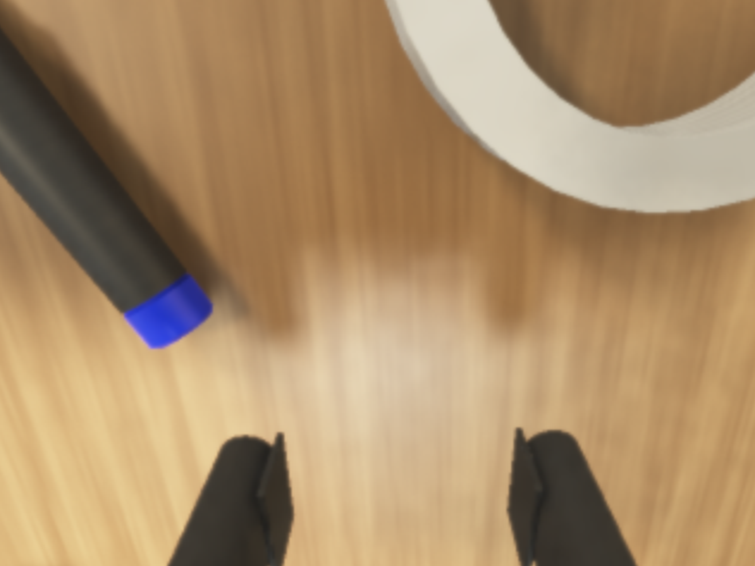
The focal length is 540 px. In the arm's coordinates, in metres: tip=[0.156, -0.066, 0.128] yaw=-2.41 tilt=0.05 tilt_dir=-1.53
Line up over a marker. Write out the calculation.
Marker: at (15, 120)
Spot straight below the gripper: (394, 369)
Gap right in the image ≈ -0.063 m
Gap up in the image ≈ 0.057 m
Image right, in the arm's axes = (cos(yaw), sin(yaw)) = (cos(-2.41), sin(-2.41)) = (-0.744, -0.668)
Image up, in the arm's axes = (-sin(yaw), cos(yaw)) = (0.668, -0.744)
Move = gap right × image right + gap up × image up = -0.063 × (-0.744, -0.668) + 0.057 × (0.668, -0.744) = (0.085, 0.000) m
New position = tip + move = (0.156, -0.066) + (0.085, 0.000) = (0.241, -0.066) m
Distance to move = √(0.085² + 0.000²) = 0.085 m
Lined up before the move (within 0.02 m)? 0.085 ≥ 0.02, so no
